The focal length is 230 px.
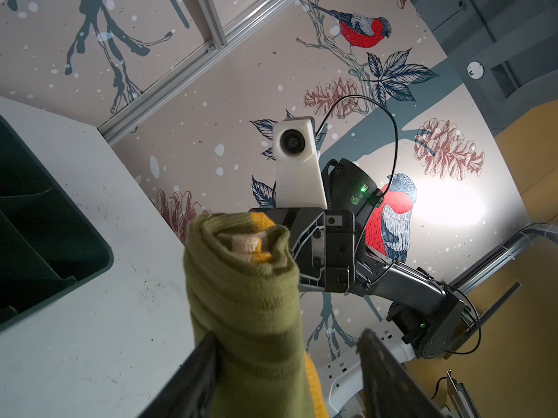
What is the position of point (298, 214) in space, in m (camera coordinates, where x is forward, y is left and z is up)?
(0.196, -0.017, -0.004)

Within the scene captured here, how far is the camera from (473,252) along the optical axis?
0.740m

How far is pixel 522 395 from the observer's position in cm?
79.1

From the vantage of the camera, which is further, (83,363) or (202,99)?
(202,99)

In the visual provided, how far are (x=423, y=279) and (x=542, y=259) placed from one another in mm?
745

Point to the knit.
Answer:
(244, 289)

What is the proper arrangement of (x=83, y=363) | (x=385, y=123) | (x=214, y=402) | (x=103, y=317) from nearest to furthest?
(x=214, y=402) < (x=83, y=363) < (x=103, y=317) < (x=385, y=123)

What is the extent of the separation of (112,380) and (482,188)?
3.222 feet

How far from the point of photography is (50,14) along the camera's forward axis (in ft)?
1.313

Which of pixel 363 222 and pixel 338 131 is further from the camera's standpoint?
pixel 338 131

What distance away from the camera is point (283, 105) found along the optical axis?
69.8 centimetres

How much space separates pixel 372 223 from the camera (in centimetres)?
73.5

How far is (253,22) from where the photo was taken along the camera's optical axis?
664 mm

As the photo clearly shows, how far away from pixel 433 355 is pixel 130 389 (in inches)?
18.73

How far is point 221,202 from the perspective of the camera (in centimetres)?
73.1

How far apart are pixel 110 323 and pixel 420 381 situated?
3.132 feet

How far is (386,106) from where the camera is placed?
0.691m

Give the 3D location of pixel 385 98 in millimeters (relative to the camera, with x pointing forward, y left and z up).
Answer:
(689, -321, 313)
